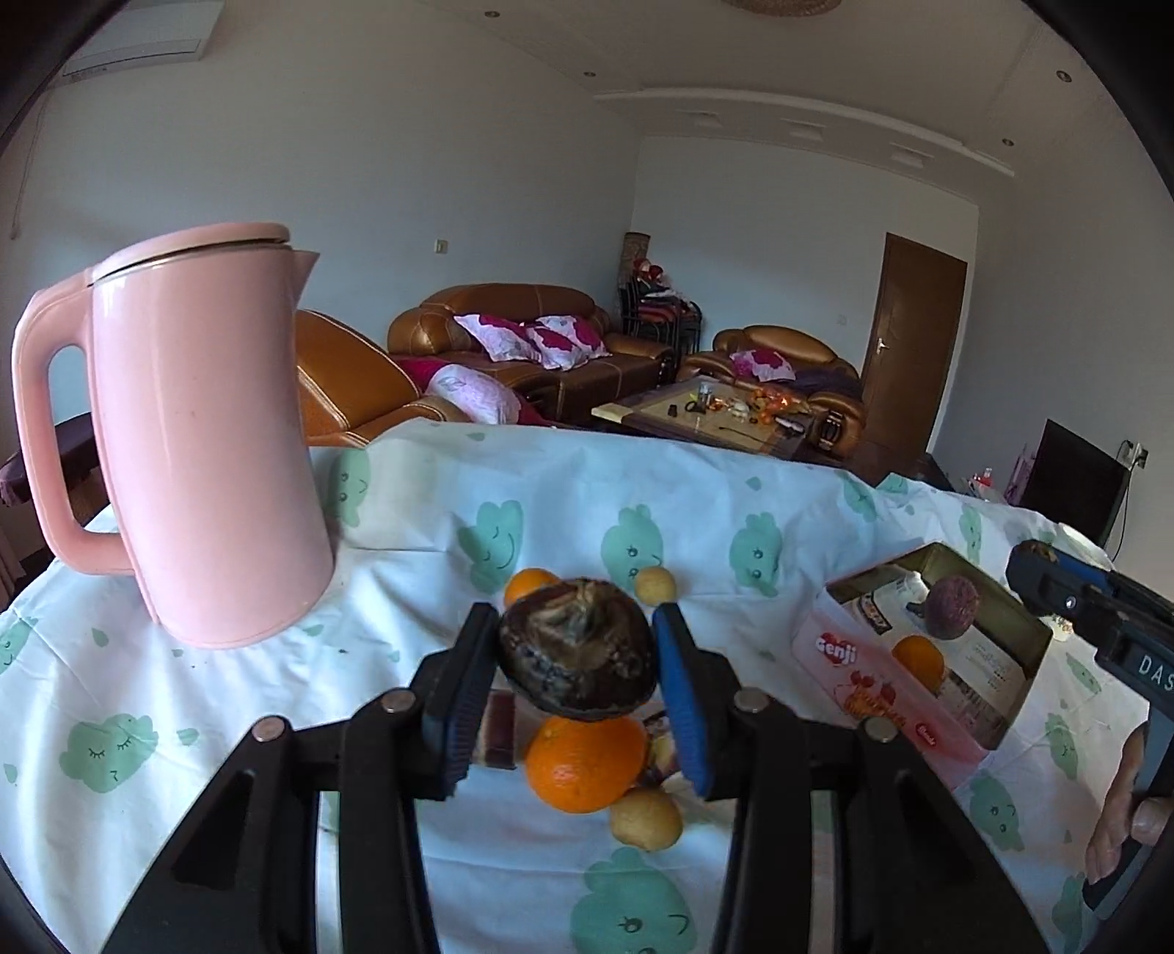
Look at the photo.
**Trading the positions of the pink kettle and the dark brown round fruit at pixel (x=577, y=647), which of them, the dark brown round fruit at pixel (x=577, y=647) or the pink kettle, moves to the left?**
the dark brown round fruit

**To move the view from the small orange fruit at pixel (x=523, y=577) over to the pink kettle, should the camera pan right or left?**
left

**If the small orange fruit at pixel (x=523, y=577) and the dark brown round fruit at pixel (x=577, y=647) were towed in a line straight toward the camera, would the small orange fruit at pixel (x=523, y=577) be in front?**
no

